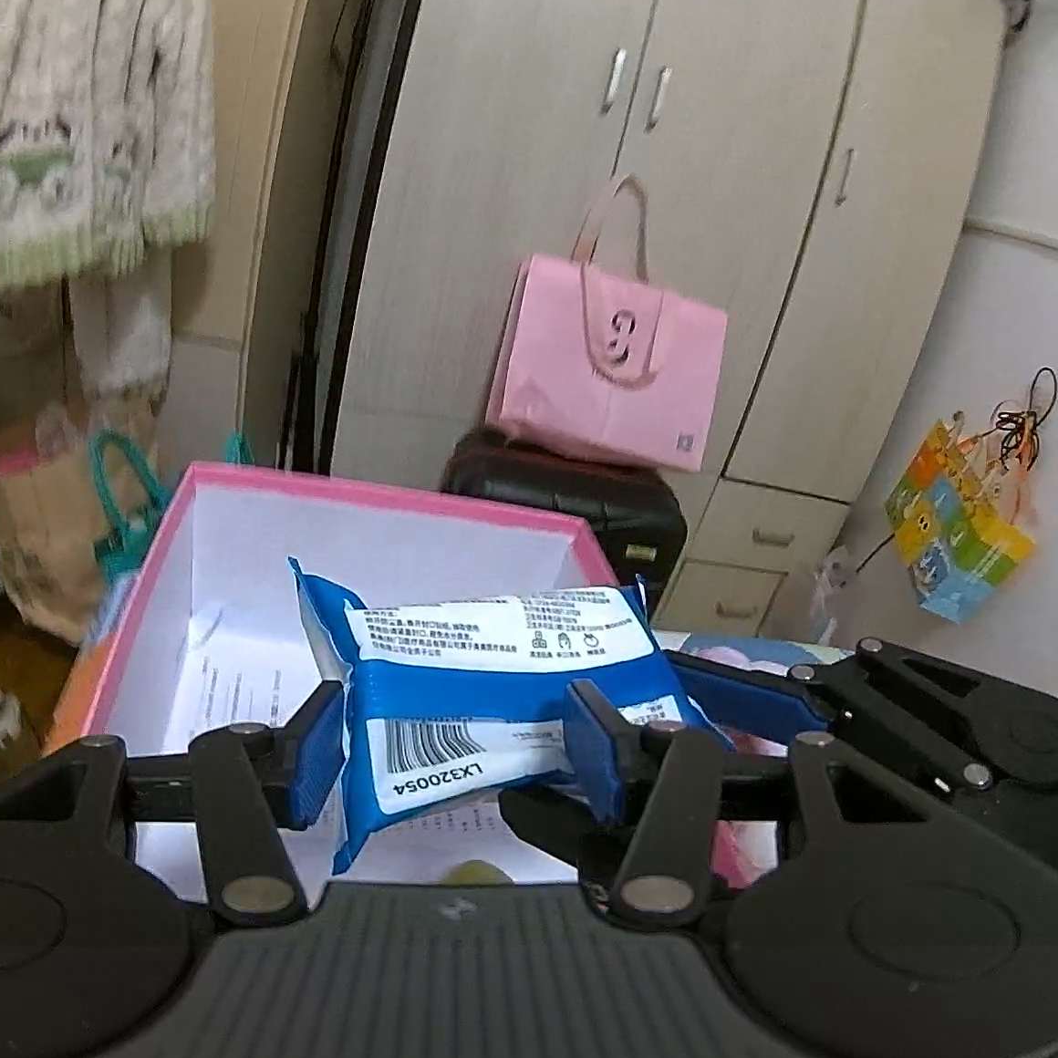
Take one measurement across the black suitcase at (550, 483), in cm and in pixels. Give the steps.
Real span ≈ 36.3 cm
Edge pixels: (467, 434), (677, 558)
Span in pixels = √((677 - 467)² + (558 - 434)²) = 244 px
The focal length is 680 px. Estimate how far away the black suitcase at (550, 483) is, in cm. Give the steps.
Depth = focal length · real span / span in pixels = 680 · 36.3 / 244 = 101.2 cm
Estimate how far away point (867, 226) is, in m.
0.903
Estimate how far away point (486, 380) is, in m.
1.037
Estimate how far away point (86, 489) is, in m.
0.877
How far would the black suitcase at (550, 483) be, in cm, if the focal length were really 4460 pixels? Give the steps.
Depth = focal length · real span / span in pixels = 4460 · 36.3 / 244 = 663.5 cm
